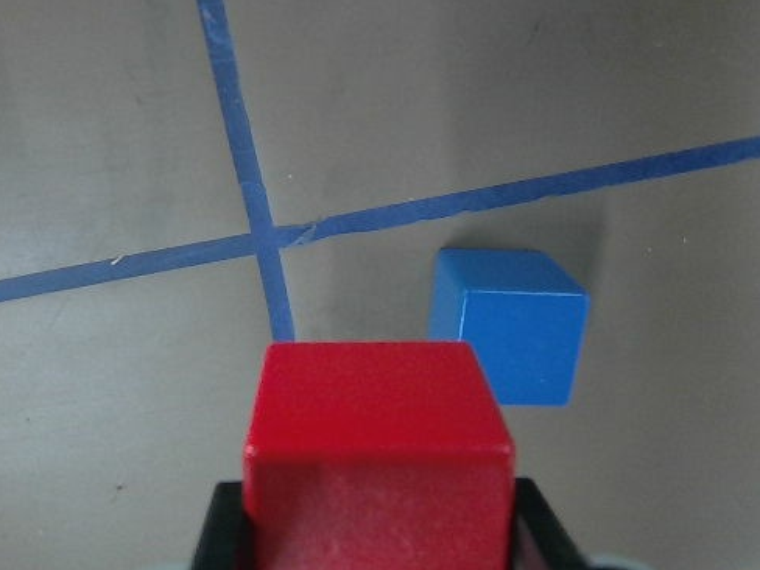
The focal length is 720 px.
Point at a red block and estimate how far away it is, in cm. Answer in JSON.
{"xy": [380, 449], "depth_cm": 13.1}
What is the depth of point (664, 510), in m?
0.369
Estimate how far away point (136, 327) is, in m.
0.323
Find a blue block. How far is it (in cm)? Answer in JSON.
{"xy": [508, 304], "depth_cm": 27.1}
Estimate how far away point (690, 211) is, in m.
0.315
